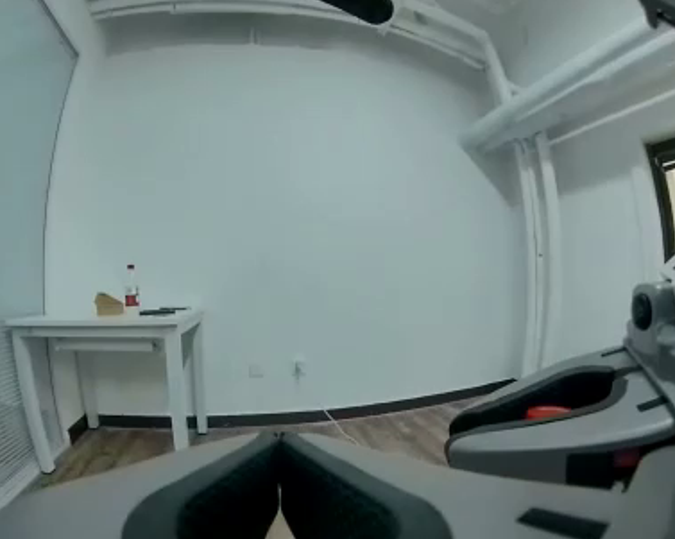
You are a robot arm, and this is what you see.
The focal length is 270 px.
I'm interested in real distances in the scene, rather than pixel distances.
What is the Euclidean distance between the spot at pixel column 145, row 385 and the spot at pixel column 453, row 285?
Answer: 2169 millimetres.
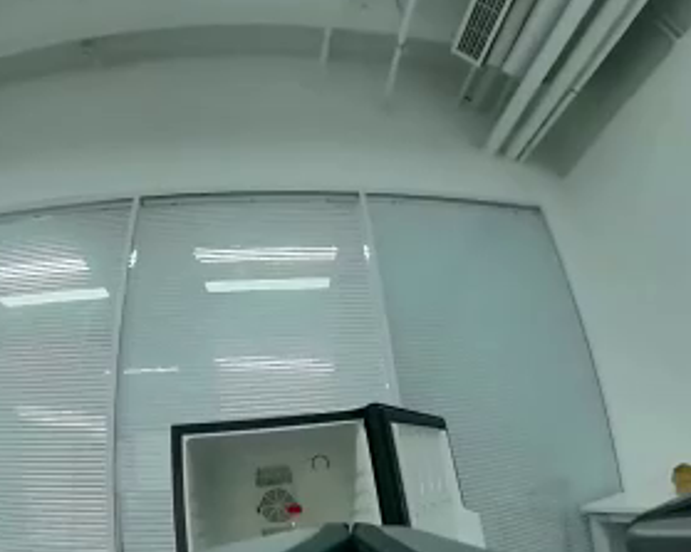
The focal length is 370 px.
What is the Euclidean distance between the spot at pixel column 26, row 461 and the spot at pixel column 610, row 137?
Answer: 3199 millimetres.
